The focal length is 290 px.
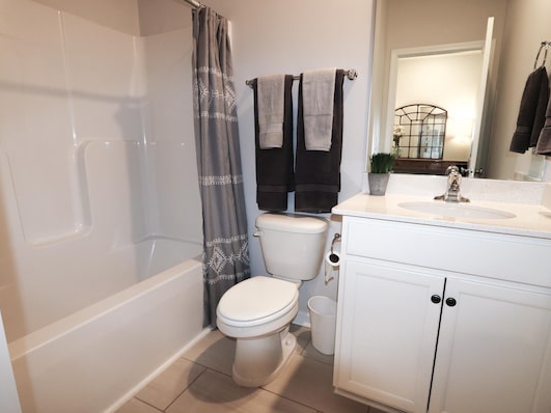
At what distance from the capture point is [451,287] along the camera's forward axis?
1040 mm

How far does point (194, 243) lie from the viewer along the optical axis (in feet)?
7.17

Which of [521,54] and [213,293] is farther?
[213,293]

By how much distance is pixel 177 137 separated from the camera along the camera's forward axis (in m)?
2.11

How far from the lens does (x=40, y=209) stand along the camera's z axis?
1691 millimetres

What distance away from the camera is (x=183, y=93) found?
2013 mm

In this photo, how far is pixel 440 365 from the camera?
1097 millimetres

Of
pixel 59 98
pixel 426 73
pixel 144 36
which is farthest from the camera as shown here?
pixel 144 36

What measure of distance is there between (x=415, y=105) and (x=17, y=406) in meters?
1.75

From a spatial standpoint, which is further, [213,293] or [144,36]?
[144,36]

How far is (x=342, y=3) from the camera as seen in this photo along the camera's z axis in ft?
4.92

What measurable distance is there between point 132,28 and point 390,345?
8.56 ft

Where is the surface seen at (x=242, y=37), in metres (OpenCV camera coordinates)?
(-0.20, -1.04, 1.78)

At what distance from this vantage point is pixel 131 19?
6.99 feet

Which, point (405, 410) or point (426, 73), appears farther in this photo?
point (426, 73)

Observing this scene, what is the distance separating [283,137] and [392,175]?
2.09ft

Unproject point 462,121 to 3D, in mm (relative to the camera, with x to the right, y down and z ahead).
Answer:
(922, -417, 1402)

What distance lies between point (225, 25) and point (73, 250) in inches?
65.5

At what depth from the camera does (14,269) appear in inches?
61.9

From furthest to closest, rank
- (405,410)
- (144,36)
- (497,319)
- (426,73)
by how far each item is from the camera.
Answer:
(144,36) → (426,73) → (405,410) → (497,319)

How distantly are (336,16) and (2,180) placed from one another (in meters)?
1.95

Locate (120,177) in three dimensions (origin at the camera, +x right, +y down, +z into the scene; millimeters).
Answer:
(-1102, -204, 2082)

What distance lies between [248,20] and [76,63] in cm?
108
